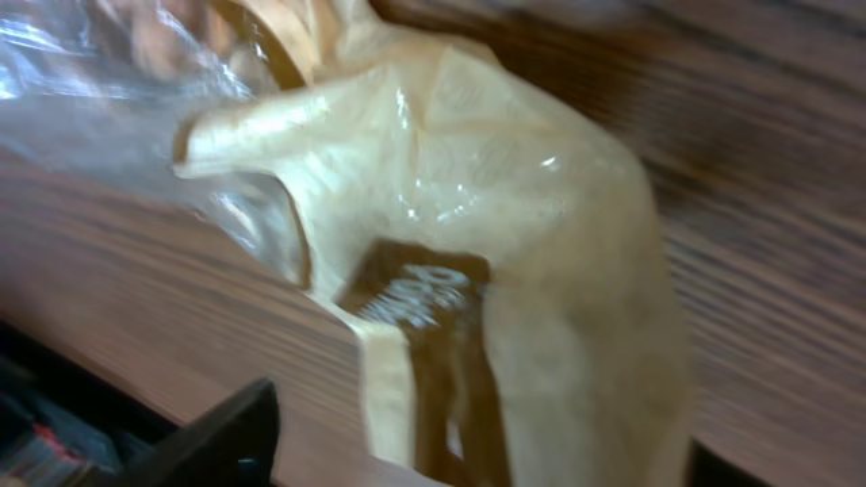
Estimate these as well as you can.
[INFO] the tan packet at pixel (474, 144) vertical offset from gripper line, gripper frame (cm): 5 up
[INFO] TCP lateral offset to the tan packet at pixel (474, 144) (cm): 1 right
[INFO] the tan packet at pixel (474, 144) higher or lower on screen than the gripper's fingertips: higher
